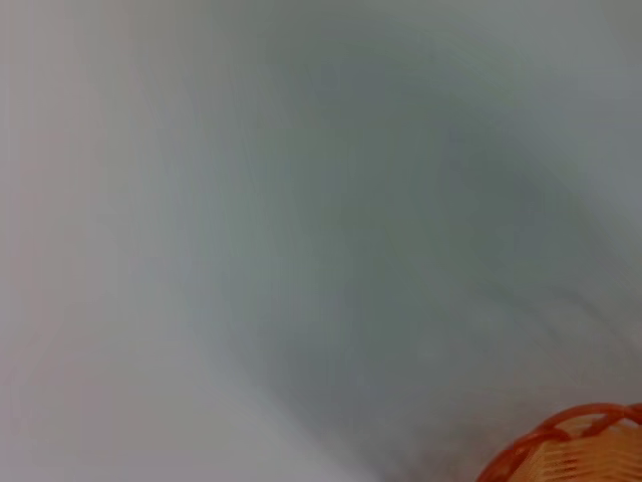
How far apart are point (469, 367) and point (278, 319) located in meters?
0.071

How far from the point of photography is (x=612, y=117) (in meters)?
0.262

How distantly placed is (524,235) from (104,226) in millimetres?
160

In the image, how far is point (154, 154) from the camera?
0.783 ft

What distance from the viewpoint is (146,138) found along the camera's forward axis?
241 mm

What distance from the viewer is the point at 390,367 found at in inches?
8.63

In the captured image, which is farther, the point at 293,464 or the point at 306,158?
the point at 306,158

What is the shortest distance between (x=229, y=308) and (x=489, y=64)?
0.502 feet

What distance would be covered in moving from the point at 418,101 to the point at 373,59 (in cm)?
2.7

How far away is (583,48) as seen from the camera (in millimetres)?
273

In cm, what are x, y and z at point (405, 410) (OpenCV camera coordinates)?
(3.2, 5.8, 21.5)

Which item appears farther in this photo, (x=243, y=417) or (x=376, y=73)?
(x=376, y=73)

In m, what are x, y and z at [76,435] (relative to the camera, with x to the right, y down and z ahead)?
(-0.078, 0.063, 0.203)

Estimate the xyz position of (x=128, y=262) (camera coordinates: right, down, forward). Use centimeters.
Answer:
(-6.8, 0.7, 22.4)

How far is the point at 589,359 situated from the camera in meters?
0.226

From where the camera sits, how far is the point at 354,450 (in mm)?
209

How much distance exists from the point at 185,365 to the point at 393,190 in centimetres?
10.4

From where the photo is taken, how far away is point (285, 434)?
0.208 m

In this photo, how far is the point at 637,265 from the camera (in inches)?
9.46

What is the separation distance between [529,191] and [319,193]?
0.085 meters
